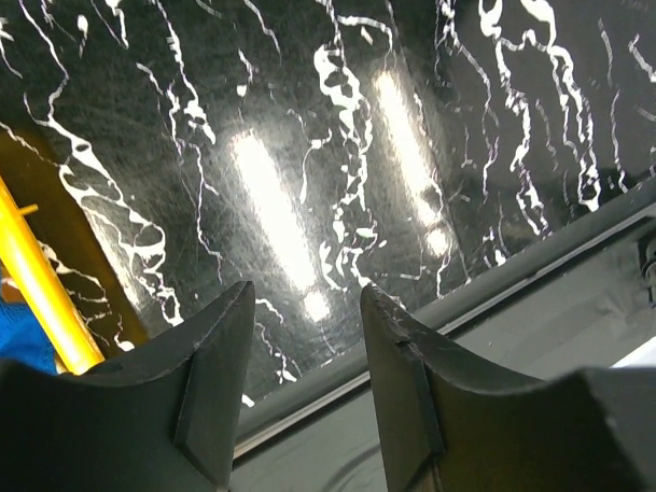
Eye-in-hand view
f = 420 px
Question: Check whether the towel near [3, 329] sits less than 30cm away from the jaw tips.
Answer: yes

